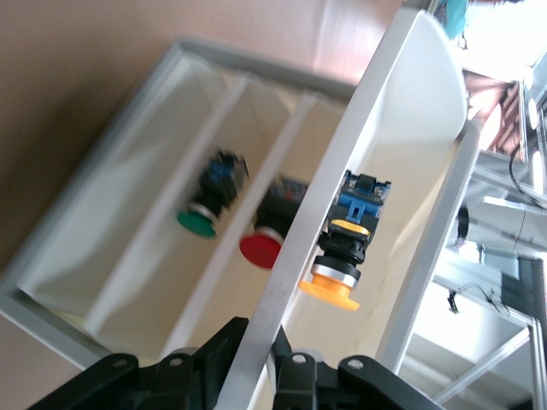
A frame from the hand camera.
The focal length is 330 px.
The straight-line distance between the spot at (242, 372) and the green button located at (198, 220) is seventeen centimetres.
The spot at (234, 261) has a depth from the camera of twenty-six centimetres.
Weighing the green button located at (198, 220) against the red button located at (261, 248) for camera distance, the nearer is the red button.
The range from the camera to the spot at (329, 200) is fifteen centimetres.
For the spot at (302, 26) versus the spot at (290, 312), closer to the camera is the spot at (290, 312).
In this image, the depth of the spot at (242, 372) is roughly thirteen centimetres.
Between the spot at (272, 371) and the spot at (287, 154), the greater distance from the camera belongs to the spot at (287, 154).
